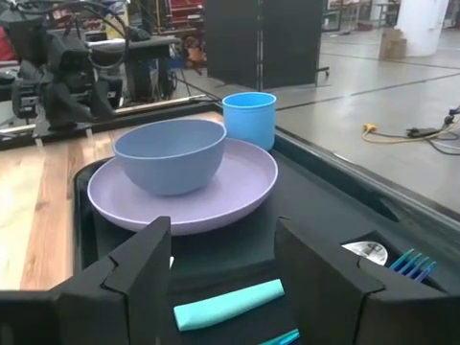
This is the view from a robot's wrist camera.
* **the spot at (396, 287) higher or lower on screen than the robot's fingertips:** lower
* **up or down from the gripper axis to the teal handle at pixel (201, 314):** down
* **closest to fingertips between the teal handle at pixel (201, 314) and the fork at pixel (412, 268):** teal handle
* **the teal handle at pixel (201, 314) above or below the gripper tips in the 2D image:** below
